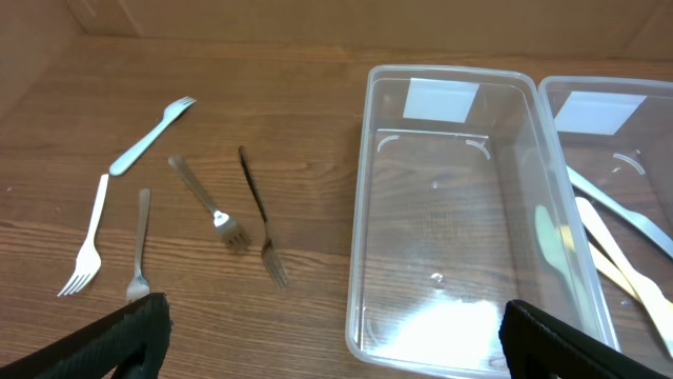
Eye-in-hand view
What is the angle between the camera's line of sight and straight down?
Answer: 33°.
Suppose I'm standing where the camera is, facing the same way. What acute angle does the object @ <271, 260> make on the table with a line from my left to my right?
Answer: 68°.
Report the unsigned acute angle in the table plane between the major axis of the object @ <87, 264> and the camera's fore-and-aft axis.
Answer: 1°.
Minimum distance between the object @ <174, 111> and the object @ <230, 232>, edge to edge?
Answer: 1.6 inches.
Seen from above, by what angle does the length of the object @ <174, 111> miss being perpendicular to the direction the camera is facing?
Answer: 62°.
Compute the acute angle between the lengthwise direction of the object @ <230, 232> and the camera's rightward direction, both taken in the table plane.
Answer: 51°.
